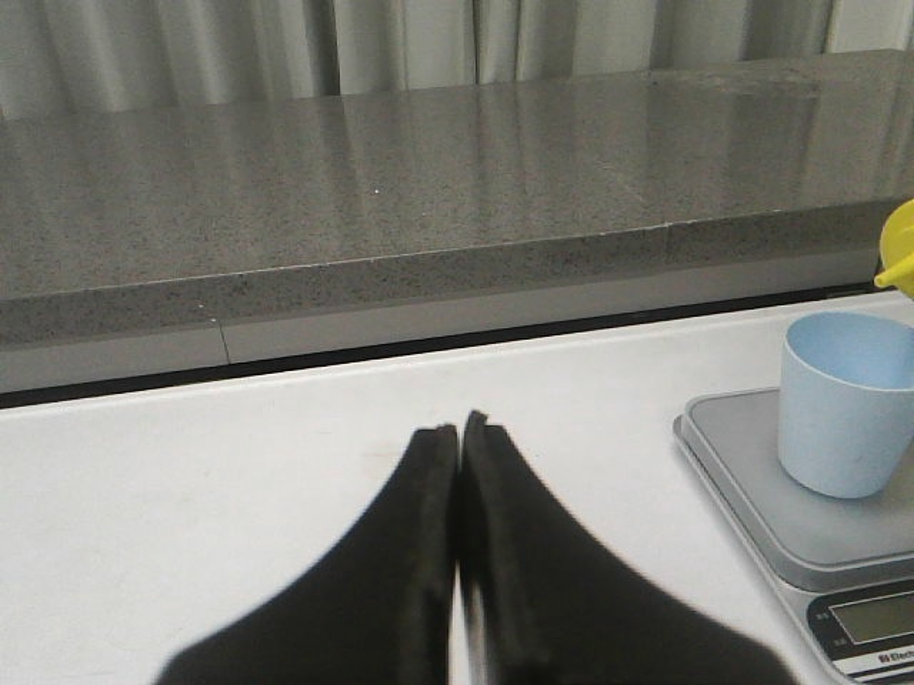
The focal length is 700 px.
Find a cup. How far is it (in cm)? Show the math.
Pixel: (846, 421)
Endpoints: (846, 313), (846, 497)
Size in pixels = 497 - 313 = 184 px
True size: about 10.1 cm
Depth = focal length * true size / size in pixels = 700 * 10.1 / 184 = 38.4 cm
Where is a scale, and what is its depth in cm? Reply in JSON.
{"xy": [836, 557], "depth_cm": 35.7}
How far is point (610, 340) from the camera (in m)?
0.608
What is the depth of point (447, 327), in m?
0.603
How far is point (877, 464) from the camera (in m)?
0.369
